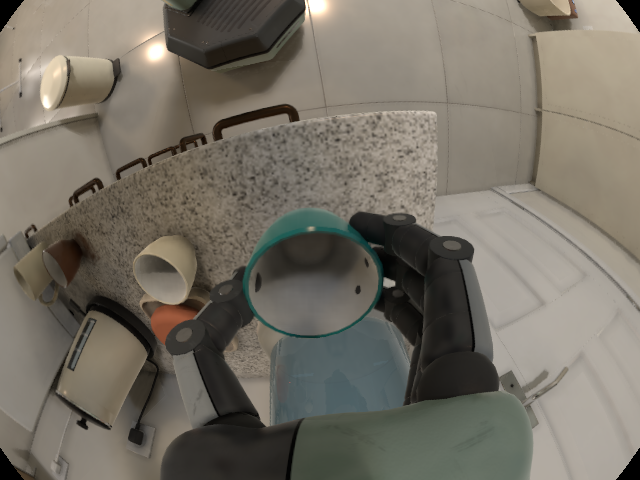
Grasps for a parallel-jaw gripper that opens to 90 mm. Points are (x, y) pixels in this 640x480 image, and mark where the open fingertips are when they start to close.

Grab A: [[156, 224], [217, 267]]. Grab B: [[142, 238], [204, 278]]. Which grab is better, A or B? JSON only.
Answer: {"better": "B", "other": "slips"}

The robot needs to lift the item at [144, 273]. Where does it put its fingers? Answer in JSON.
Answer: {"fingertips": [[141, 240], [200, 286]]}

